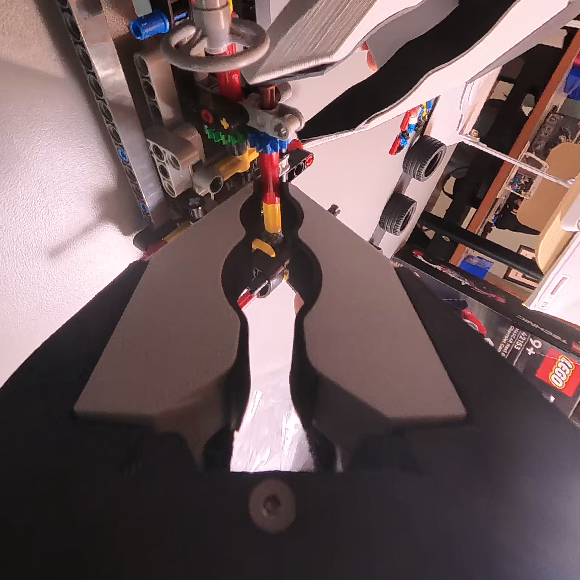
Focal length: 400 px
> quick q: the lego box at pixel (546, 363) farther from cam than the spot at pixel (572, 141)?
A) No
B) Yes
A
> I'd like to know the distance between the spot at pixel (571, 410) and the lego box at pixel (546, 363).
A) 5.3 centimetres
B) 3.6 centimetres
A
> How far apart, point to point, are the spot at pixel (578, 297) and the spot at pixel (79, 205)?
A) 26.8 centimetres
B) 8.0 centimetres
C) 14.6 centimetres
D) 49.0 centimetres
D
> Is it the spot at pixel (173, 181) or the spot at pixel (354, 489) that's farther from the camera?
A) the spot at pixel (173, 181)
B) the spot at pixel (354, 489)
A
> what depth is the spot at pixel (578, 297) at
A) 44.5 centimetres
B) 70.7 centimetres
A
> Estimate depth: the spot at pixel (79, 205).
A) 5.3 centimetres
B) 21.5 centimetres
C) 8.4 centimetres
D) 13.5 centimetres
D
